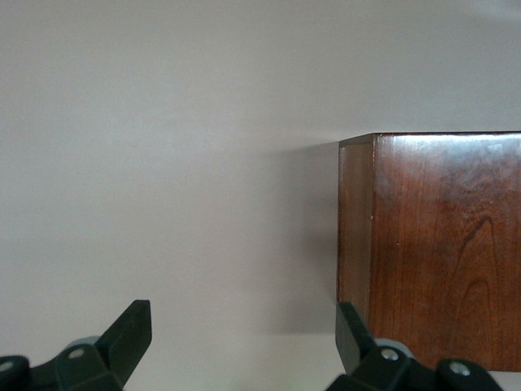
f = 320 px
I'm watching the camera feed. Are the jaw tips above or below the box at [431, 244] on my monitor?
below
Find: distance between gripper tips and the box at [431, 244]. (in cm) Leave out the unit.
36.2
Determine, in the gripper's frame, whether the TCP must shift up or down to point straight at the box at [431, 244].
down
